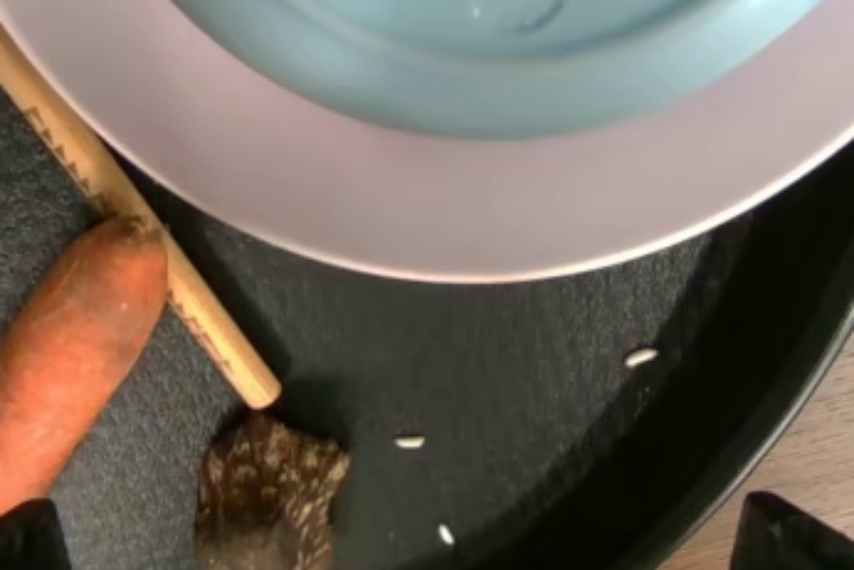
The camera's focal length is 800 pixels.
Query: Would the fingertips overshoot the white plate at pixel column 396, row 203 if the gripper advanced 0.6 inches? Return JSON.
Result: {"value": false}
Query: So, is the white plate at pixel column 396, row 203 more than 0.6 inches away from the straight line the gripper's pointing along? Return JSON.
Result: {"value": true}
